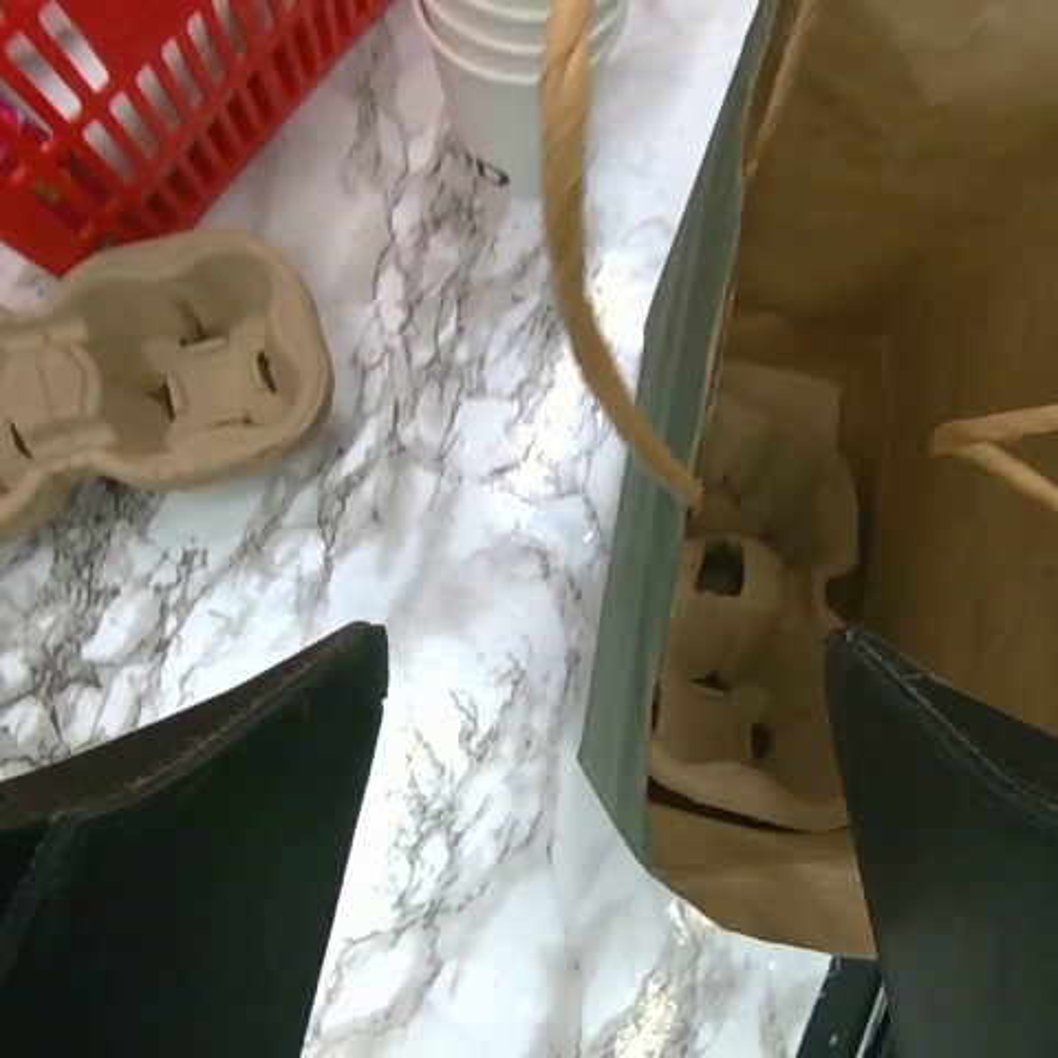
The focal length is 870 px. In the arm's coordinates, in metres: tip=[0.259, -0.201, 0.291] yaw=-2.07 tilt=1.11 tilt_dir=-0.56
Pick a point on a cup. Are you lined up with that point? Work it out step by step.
Cup: at (494, 104)
Going straight down, the gripper lands at: (567, 707)
Offset right in the image ≈ -0.037 m
Offset up in the image ≈ 0.249 m
Image right, in the arm's axes = (cos(yaw), sin(yaw)) = (cos(-2.07), sin(-2.07)) = (-0.479, -0.878)
Image up, in the arm's axes = (-sin(yaw), cos(yaw)) = (0.878, -0.479)
Move = offset right × image right + offset up × image up = -0.037 × (-0.479, -0.878) + 0.249 × (0.878, -0.479) = (0.236, -0.087) m
Target = tip + move = (0.259, -0.201) + (0.236, -0.087) = (0.495, -0.288) m
Length of the move = √(0.236² + (-0.087)²) = 0.252 m
Lined up (within 0.02 m)? 0.252 ≥ 0.02, so no
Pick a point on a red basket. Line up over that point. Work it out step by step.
Red basket: at (93, 122)
Going straight down, the gripper lands at: (567, 707)
Offset right in the image ≈ -0.183 m
Offset up in the image ≈ 0.211 m
Image right, in the arm's axes = (cos(yaw), sin(yaw)) = (cos(-2.07), sin(-2.07)) = (-0.479, -0.878)
Image up, in the arm's axes = (-sin(yaw), cos(yaw)) = (0.878, -0.479)
Move = offset right × image right + offset up × image up = -0.183 × (-0.479, -0.878) + 0.211 × (0.878, -0.479) = (0.273, 0.060) m
Target = tip + move = (0.259, -0.201) + (0.273, 0.060) = (0.532, -0.141) m
Length of the move = √(0.273² + 0.060²) = 0.280 m
Lined up before the move (within 0.02 m)? 0.280 ≥ 0.02, so no
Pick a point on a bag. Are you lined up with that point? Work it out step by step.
Bag: at (995, 219)
Going straight down, the gripper lands at: (567, 707)
Offset right in the image ≈ 0.135 m
Offset up in the image ≈ 0.151 m
Image right, in the arm's axes = (cos(yaw), sin(yaw)) = (cos(-2.07), sin(-2.07)) = (-0.479, -0.878)
Image up, in the arm's axes = (-sin(yaw), cos(yaw)) = (0.878, -0.479)
Move = offset right × image right + offset up × image up = 0.135 × (-0.479, -0.878) + 0.151 × (0.878, -0.479) = (0.068, -0.191) m
Target = tip + move = (0.259, -0.201) + (0.068, -0.191) = (0.327, -0.392) m
Length of the move = √(0.068² + (-0.191)²) = 0.203 m
Lined up (within 0.02 m)? 0.203 ≥ 0.02, so no
